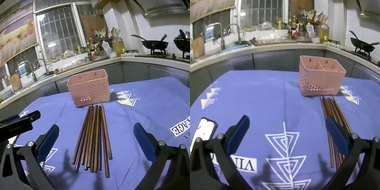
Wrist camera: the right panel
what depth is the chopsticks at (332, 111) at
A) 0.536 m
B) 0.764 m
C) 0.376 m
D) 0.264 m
D)
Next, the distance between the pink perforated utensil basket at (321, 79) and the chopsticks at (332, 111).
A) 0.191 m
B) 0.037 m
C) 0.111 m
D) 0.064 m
C)
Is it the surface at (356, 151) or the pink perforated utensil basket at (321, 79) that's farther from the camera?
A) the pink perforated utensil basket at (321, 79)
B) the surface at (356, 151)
A)
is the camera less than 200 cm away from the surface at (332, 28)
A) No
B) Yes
B)
